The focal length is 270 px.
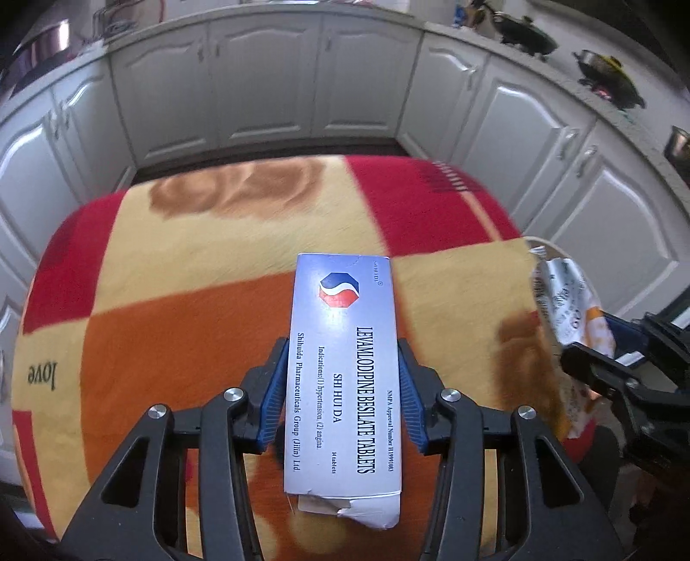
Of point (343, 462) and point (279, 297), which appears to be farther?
point (279, 297)

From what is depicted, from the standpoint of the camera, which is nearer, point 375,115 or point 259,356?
point 259,356

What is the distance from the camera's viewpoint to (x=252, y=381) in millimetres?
88

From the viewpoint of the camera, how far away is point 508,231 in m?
0.252

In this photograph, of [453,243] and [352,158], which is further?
[352,158]

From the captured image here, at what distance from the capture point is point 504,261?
22.4 cm

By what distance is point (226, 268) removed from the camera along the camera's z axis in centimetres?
18.3

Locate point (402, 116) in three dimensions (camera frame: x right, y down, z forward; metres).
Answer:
(0.315, -0.865, 1.167)

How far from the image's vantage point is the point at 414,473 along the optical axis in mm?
122

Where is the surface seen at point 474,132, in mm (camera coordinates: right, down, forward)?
(479, -544, 763)

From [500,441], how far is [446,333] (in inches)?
4.59

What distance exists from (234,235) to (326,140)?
1217 millimetres

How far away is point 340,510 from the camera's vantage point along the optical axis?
7.2 cm

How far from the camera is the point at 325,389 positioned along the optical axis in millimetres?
96

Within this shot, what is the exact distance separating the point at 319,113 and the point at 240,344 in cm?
124.4

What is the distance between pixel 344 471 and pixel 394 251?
16.6 centimetres

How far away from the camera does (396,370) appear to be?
100 mm

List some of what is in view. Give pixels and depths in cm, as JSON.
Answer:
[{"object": "desk", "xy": [181, 329], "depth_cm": 15.3}, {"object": "pill box", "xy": [343, 367], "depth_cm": 10.0}]
